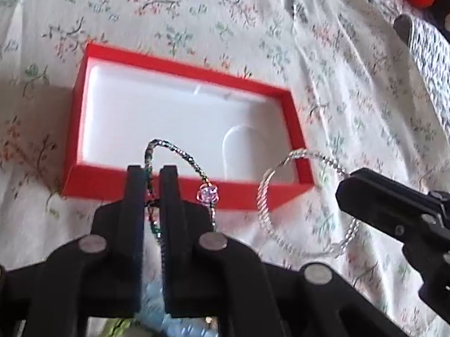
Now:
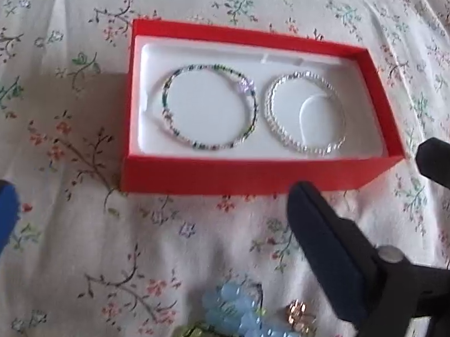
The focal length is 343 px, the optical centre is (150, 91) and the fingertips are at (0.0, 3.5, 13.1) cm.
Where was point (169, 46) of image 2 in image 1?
[115, 69]
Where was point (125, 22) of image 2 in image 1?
[75, 41]
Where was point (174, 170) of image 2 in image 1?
[111, 180]
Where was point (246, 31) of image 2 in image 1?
[182, 63]
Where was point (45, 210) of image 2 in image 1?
out of view
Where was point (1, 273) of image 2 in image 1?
out of view
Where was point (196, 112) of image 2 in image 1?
[133, 130]
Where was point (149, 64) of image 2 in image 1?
[96, 84]
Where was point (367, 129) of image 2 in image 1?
[283, 159]
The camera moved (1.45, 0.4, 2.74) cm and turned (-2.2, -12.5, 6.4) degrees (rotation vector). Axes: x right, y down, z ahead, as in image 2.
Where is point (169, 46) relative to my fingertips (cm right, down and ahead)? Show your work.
Same point in image 1: (115, 69)
Lens distortion: small
Corrected for the turn = (115, 69) rotated by (2.2, 12.5, -6.4) degrees = (187, 56)
Parallax in x = 187 - 169 = 18 px
Pixels from centre = 187 - 150 = 37 px
Depth = (focal length · move right - pixels from centre · move ahead) / parallax = (343 · 1.45 - 37 · 2.74) / 18 = (497.35 - 101.38) / 18 = 395.97 / 18 = 22.0 cm
Right of the camera = (x - centre x) · depth / focal length = (169 - 150) · 22.0 / 343 = 1.2 cm
Down from the camera = (y - centre y) · depth / focal length = (46 - 91) · 22.0 / 343 = -2.9 cm
From the fingertips = (right, down, depth) - fingertips = (1.2, -2.9, 22.0) - (0.0, 3.5, 13.1) = (1.2, -6.4, 8.9) cm
Is that point where the fingertips would close? no
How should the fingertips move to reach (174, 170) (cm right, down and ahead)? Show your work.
Same point in image 1: (111, 180)
Lens distortion: small
Corrected for the turn = (111, 180) rotated by (2.2, 12.5, -6.4) degrees = (195, 166)
Parallax in x = 195 - 174 = 21 px
Pixels from centre = 195 - 150 = 45 px
Depth = (focal length · move right - pixels from centre · move ahead) / parallax = (343 · 1.45 - 45 · 2.74) / 21 = (497.35 - 123.3) / 21 = 374.05 / 21 = 17.8 cm
Right of the camera = (x - centre x) · depth / focal length = (174 - 150) · 17.8 / 343 = 1.2 cm
Down from the camera = (y - centre y) · depth / focal length = (170 - 91) · 17.8 / 343 = 4.1 cm
From the fingertips = (right, down, depth) - fingertips = (1.2, 4.1, 17.8) - (0.0, 3.5, 13.1) = (1.2, 0.6, 4.7) cm
Is that point where the fingertips would close? no
